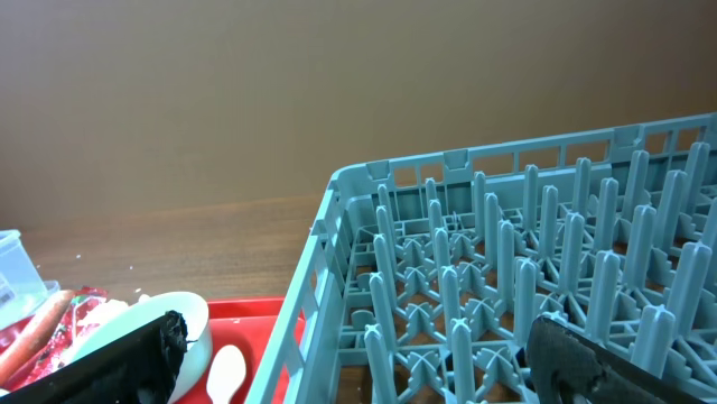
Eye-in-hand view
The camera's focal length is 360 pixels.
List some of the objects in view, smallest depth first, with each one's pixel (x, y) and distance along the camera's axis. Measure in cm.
- white spoon: [227, 372], 31.5 cm
- red plastic packet: [50, 358], 37.2 cm
- blue plastic dish rack: [431, 273], 37.5 cm
- red tray: [248, 324], 37.9 cm
- brown sausage: [38, 331], 38.5 cm

